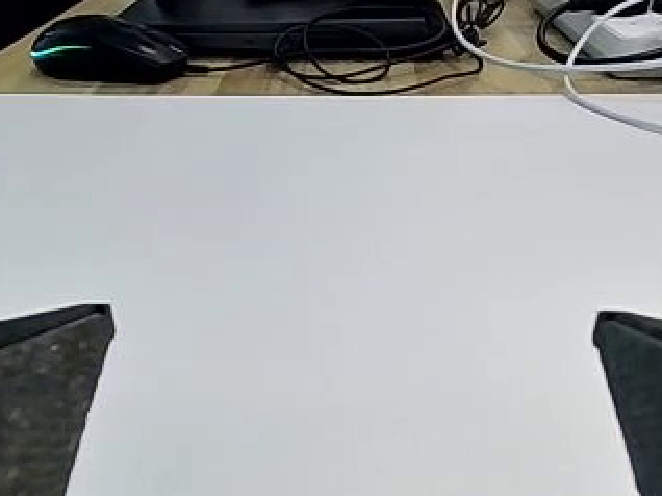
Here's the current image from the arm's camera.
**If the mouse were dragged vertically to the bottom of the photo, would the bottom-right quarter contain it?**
no

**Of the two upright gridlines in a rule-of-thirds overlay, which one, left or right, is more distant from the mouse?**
right

